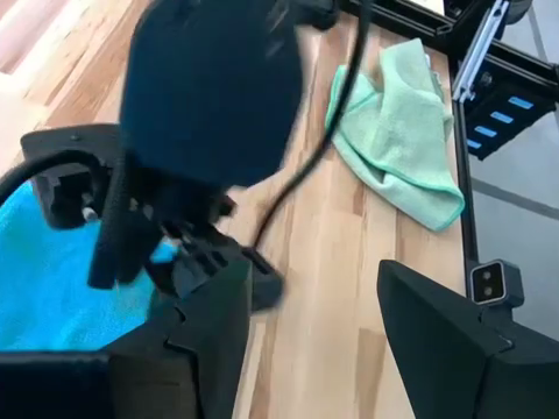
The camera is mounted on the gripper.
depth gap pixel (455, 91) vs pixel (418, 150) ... 5.2 inches
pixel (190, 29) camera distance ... 4.8 inches
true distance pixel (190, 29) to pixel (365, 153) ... 14.4 inches
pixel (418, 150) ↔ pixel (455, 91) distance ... 8.1 inches
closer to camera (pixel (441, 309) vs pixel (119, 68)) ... Pixel (441, 309)
